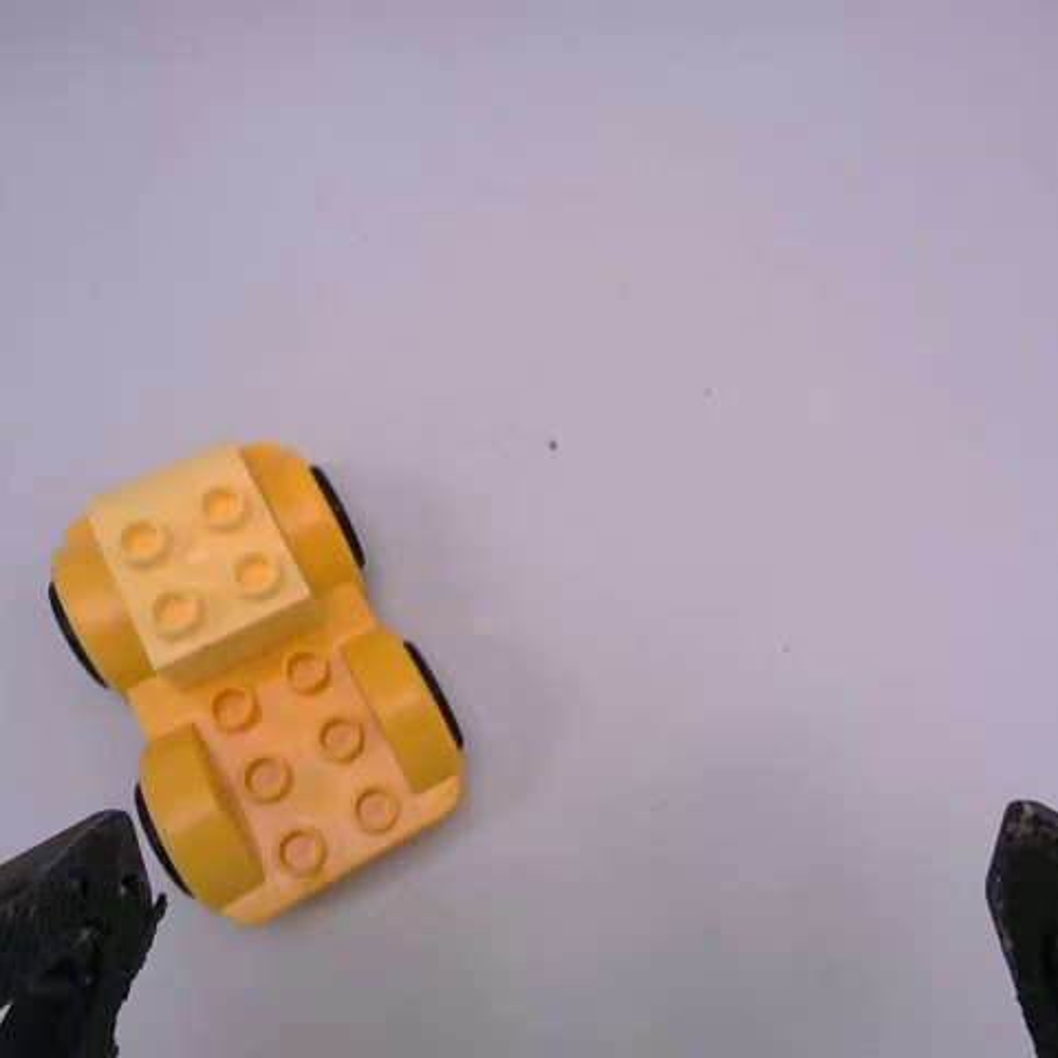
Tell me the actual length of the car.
Maybe 89 millimetres.

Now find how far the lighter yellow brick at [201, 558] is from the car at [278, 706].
Looks like 34 millimetres.

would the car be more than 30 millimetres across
Yes

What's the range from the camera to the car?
175 millimetres or so.

